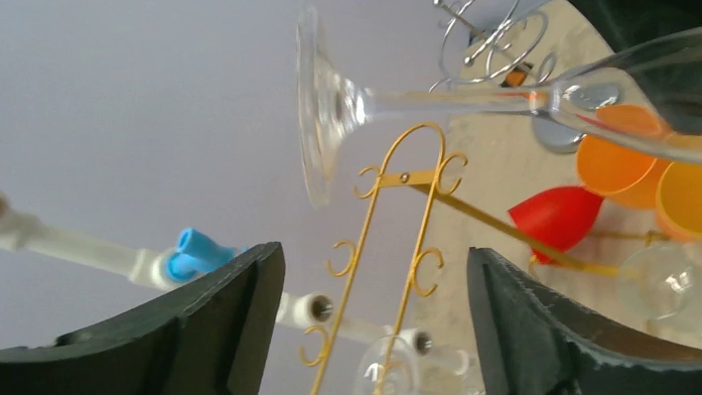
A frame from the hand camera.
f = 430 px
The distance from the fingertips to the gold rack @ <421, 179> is 20.9 centimetres.
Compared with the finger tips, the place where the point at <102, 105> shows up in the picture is higher.
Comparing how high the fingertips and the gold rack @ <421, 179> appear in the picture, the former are lower.
